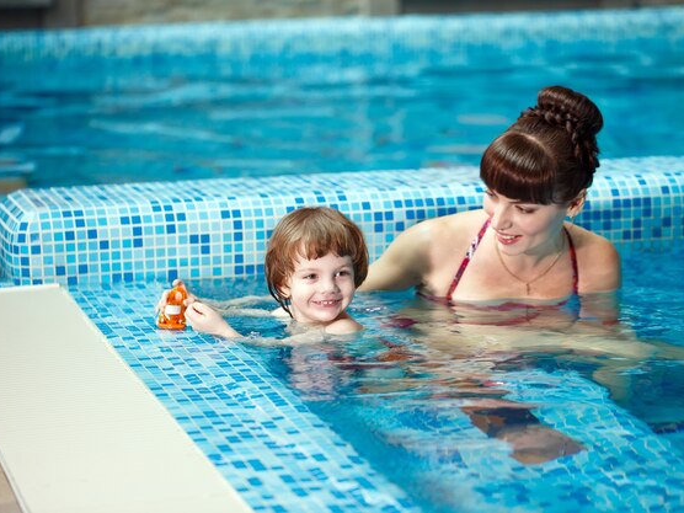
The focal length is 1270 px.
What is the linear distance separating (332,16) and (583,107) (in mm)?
12666

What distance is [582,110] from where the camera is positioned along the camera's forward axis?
3912mm

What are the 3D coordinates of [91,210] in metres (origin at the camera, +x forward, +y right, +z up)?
(5.09, -1.00, 0.18)

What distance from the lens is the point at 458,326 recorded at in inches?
168

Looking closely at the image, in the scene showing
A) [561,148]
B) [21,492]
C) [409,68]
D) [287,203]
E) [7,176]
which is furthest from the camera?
[409,68]

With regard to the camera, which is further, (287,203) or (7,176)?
(7,176)

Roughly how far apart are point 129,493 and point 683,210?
3.69 metres

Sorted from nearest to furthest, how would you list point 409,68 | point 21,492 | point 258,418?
point 21,492 < point 258,418 < point 409,68

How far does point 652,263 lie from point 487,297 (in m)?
1.26

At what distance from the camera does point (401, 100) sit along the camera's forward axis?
11520mm

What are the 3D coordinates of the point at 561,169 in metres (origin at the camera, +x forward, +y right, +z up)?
(3.87, 0.67, 0.26)

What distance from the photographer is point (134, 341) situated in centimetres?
401

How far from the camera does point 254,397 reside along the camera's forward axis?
341 centimetres

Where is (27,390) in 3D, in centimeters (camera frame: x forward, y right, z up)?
(351, -87, -37)

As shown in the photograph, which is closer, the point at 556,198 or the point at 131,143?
the point at 556,198

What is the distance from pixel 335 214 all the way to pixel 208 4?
12.4 meters

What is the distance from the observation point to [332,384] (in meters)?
3.67

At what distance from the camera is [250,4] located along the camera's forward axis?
52.7 feet

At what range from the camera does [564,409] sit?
3454 millimetres

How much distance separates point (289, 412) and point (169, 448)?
15.3 inches

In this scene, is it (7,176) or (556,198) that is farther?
(7,176)

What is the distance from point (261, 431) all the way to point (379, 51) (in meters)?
11.6

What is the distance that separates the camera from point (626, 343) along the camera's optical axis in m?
4.13
